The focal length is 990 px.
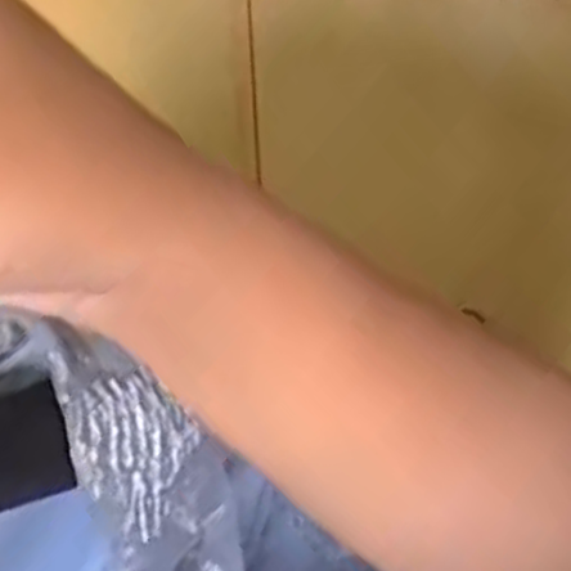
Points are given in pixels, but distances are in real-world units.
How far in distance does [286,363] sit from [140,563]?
0.252 ft

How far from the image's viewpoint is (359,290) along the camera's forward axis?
8.67 inches

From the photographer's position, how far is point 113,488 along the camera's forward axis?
0.248m

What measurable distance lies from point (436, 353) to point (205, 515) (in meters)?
0.088

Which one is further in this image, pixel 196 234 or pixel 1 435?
pixel 1 435

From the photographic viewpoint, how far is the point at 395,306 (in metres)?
0.224

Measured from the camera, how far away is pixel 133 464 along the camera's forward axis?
0.826 feet

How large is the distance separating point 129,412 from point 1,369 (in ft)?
0.105

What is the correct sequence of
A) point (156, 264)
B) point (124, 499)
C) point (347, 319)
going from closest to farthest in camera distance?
1. point (156, 264)
2. point (347, 319)
3. point (124, 499)

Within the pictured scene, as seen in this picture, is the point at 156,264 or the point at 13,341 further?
the point at 13,341

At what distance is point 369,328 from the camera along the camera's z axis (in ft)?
0.736

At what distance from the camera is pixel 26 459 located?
0.238 m

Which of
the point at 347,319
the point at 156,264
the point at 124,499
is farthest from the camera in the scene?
the point at 124,499

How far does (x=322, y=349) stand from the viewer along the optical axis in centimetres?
22.2

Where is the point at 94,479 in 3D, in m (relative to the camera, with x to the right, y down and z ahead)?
(-0.046, 0.046, 0.245)

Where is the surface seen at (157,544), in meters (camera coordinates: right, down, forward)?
(-0.033, 0.067, 0.262)

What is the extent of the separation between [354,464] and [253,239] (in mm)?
66

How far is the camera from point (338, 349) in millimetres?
223

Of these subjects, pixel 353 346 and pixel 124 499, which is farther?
pixel 124 499

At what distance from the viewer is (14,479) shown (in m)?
0.235

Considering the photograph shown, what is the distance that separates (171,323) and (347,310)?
0.042m

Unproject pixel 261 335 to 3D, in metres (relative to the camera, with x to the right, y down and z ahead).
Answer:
(-0.005, 0.011, 0.213)

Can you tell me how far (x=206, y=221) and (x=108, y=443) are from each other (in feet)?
0.256
